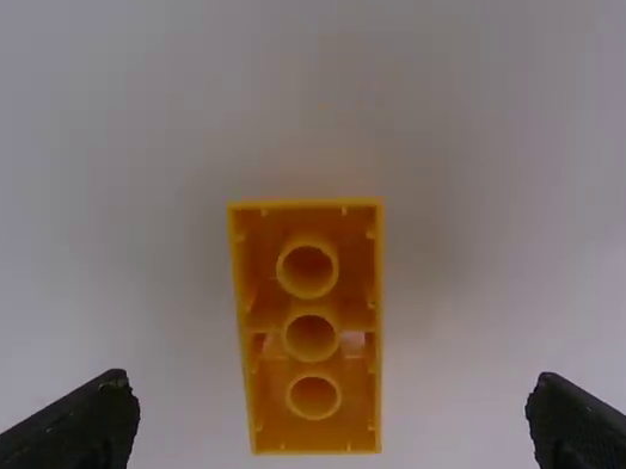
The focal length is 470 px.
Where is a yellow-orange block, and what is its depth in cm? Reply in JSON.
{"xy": [306, 254], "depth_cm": 9.9}
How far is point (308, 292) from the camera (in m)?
0.10
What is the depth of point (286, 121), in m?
0.11
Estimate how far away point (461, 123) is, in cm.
11.0
